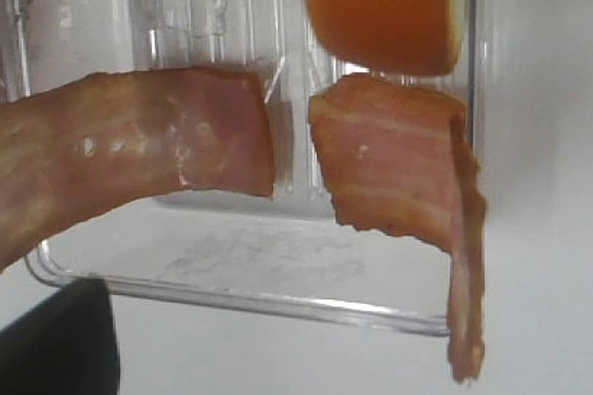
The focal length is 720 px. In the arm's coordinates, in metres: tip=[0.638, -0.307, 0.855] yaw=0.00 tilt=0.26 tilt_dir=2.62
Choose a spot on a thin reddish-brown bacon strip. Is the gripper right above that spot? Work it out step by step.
Thin reddish-brown bacon strip: at (39, 164)
Going straight down, the gripper lands at: (438, 167)
Error right in the picture ≈ -0.107 m
Error up in the picture ≈ 0.001 m
Picture right, in the arm's axes = (cos(yaw), sin(yaw)) = (cos(0.00), sin(0.00)) = (1.000, 0.000)
Picture up, in the arm's axes = (-sin(yaw), cos(yaw)) = (0.000, 1.000)
Move = error right × picture right + error up × picture up = -0.107 × (1.000, 0.000) + 0.001 × (0.000, 1.000) = (-0.107, 0.001) m
Goal = tip + move = (0.638, -0.307) + (-0.107, 0.001) = (0.531, -0.306) m
Length of the move = √((-0.107)² + 0.001²) = 0.107 m
Lined up (within 0.02 m)? 0.107 ≥ 0.02, so no
